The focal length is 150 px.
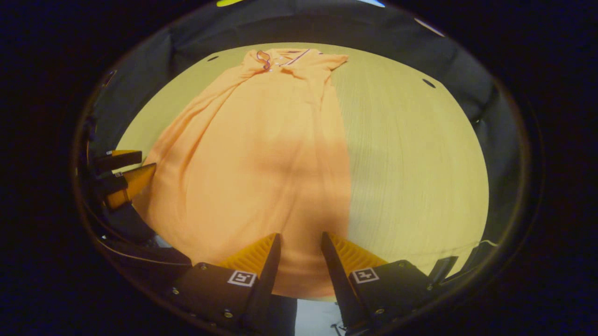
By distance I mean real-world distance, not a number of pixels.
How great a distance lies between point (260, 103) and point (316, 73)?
0.13 m

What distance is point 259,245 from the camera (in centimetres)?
11.2

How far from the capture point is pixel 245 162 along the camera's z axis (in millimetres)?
162

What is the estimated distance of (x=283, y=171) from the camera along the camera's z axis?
15.8 cm

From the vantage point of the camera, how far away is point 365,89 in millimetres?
219

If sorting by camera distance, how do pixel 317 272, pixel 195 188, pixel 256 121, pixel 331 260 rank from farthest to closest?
pixel 256 121, pixel 195 188, pixel 317 272, pixel 331 260

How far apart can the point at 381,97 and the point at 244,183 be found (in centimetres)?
27.2

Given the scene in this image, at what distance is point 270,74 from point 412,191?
1.086ft

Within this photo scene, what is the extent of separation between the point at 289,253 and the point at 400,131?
231 millimetres

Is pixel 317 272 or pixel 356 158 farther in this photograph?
pixel 356 158

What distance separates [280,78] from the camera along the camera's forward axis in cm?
23.0

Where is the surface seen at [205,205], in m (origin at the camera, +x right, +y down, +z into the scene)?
(-0.108, 0.044, 0.144)

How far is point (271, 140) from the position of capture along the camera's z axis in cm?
17.3

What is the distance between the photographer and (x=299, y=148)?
0.17m

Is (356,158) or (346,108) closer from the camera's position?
(356,158)

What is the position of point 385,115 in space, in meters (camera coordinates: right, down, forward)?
(0.134, -0.100, 0.191)

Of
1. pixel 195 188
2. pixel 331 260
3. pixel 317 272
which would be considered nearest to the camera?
pixel 331 260

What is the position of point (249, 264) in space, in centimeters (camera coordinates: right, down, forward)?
(-3.5, 7.4, 8.2)

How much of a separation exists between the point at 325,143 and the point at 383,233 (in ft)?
0.43

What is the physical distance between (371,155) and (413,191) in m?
0.08

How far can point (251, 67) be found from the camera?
237 millimetres

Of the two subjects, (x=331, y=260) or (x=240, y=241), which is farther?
(x=240, y=241)

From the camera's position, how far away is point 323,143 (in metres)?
0.17
